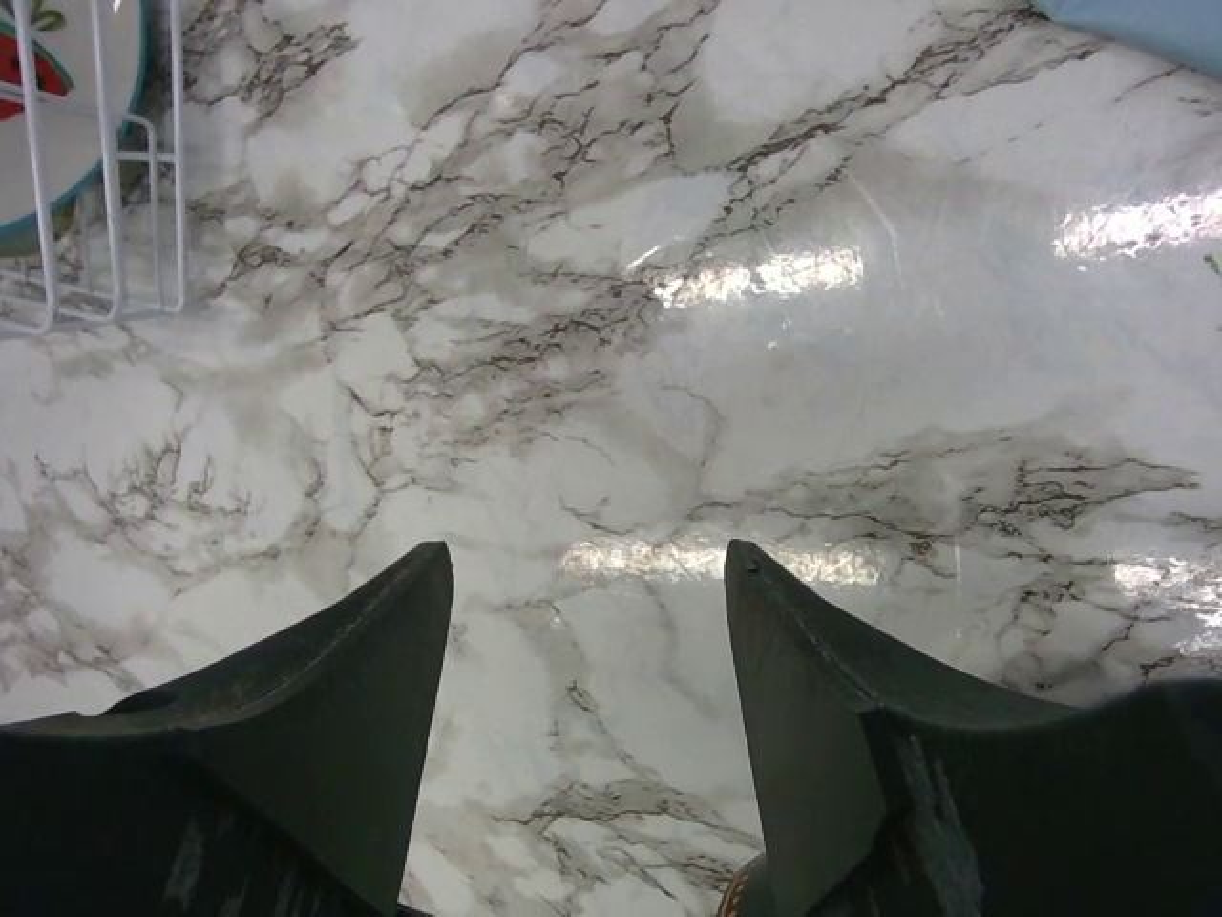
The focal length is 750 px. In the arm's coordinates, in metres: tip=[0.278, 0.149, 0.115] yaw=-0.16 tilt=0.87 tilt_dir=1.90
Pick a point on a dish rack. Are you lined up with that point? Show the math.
Dish rack: at (117, 266)
Going straight down, the gripper lands at: (752, 485)
Gap right in the image ≈ -0.260 m
Gap up in the image ≈ 0.082 m
Image right, in the arm's axes = (cos(yaw), sin(yaw)) = (cos(-0.16), sin(-0.16)) = (0.987, -0.159)
Image up, in the arm's axes = (-sin(yaw), cos(yaw)) = (0.159, 0.987)
Move = gap right * image right + gap up * image up = -0.260 * (0.987, -0.159) + 0.082 * (0.159, 0.987) = (-0.244, 0.122) m
Target = tip + move = (0.278, 0.149) + (-0.244, 0.122) = (0.034, 0.271) m
Length of the move = sqrt((-0.244)^2 + 0.122^2) = 0.273 m
Lined up (within 0.02 m)? 0.273 >= 0.02, so no
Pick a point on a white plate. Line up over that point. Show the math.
White plate: at (69, 134)
Going straight down, the gripper lands at: (752, 485)
Gap right in the image ≈ -0.290 m
Gap up in the image ≈ 0.139 m
Image right, in the arm's axes = (cos(yaw), sin(yaw)) = (cos(-0.16), sin(-0.16)) = (0.987, -0.159)
Image up, in the arm's axes = (-sin(yaw), cos(yaw)) = (0.159, 0.987)
Move = gap right * image right + gap up * image up = -0.290 * (0.987, -0.159) + 0.139 * (0.159, 0.987) = (-0.264, 0.183) m
Target = tip + move = (0.278, 0.149) + (-0.264, 0.183) = (0.014, 0.332) m
Length of the move = sqrt((-0.264)^2 + 0.183^2) = 0.321 m
Lined up already (within 0.02 m)? 0.321 >= 0.02, so no
